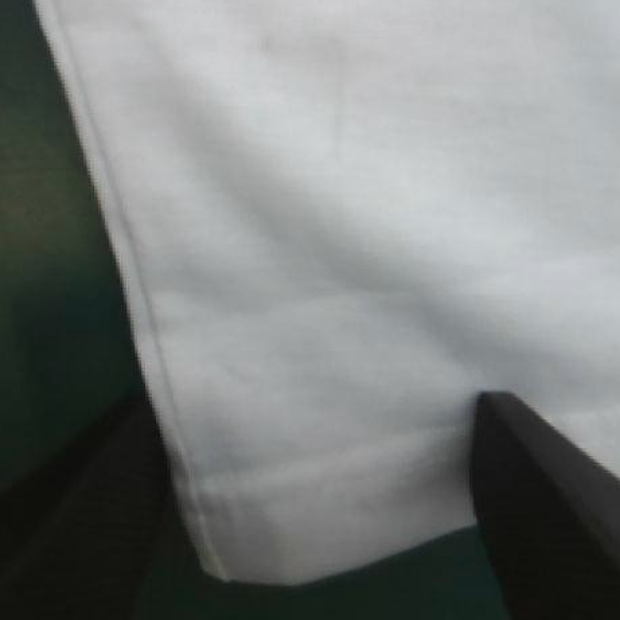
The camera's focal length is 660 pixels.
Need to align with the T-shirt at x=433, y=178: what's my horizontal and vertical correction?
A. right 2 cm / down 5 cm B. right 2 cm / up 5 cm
B.
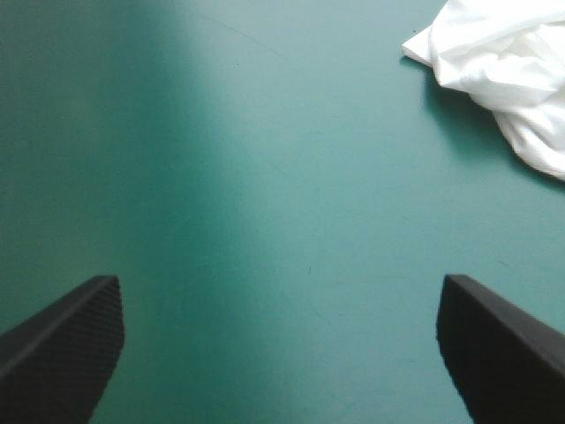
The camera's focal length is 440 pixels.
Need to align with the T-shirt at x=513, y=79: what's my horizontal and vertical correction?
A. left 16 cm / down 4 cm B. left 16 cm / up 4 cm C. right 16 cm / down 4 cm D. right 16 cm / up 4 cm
D.
